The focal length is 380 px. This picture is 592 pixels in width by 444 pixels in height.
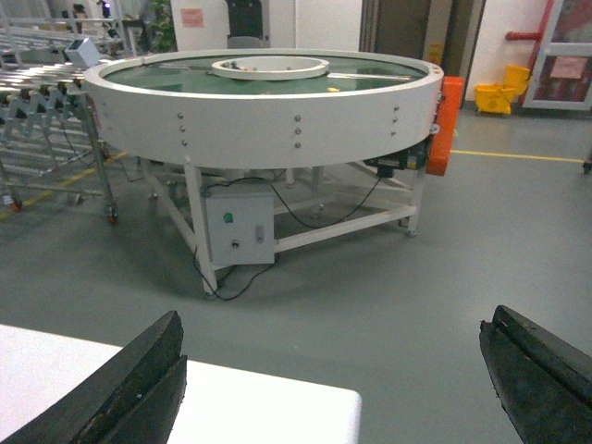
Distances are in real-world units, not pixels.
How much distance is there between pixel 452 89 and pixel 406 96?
41.3cm

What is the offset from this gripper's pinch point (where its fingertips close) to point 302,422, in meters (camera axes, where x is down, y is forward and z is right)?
(0.148, 0.233, -0.010)

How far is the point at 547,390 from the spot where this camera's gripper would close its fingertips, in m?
0.05

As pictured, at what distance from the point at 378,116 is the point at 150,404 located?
134.7 centimetres

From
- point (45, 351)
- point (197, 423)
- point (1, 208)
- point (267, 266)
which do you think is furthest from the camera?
point (1, 208)

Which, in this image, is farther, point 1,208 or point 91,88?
point 1,208

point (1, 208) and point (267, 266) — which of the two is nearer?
point (267, 266)

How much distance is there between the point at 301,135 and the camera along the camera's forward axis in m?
1.24

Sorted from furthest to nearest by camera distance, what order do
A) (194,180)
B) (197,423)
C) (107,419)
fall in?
(194,180)
(197,423)
(107,419)

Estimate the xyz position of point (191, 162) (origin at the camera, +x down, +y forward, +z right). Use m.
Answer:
(-0.241, 1.286, -0.388)

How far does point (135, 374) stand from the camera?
2.96 inches

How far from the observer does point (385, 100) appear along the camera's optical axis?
1.31 metres

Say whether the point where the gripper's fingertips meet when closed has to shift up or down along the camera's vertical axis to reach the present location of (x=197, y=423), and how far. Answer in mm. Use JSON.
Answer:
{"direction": "down", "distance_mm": 149}

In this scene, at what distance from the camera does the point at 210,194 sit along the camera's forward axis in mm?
1390

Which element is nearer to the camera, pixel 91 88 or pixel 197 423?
pixel 197 423

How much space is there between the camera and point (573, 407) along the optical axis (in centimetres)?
7.4

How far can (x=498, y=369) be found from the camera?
3.85 inches

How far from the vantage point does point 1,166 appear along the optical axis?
2141 mm

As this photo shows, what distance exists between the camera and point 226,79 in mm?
1751

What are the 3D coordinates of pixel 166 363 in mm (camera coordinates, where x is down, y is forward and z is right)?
(31, 89, -33)

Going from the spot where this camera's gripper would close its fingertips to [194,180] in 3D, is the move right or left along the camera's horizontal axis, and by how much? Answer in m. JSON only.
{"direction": "left", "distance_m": 0.400}

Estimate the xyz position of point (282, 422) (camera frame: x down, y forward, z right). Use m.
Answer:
(0.170, 0.334, -0.020)

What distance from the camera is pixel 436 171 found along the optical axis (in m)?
1.72

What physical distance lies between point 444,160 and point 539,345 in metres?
1.73

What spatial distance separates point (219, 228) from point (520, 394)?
140.7 centimetres

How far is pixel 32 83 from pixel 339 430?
2.11m

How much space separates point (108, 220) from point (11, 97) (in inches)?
32.03
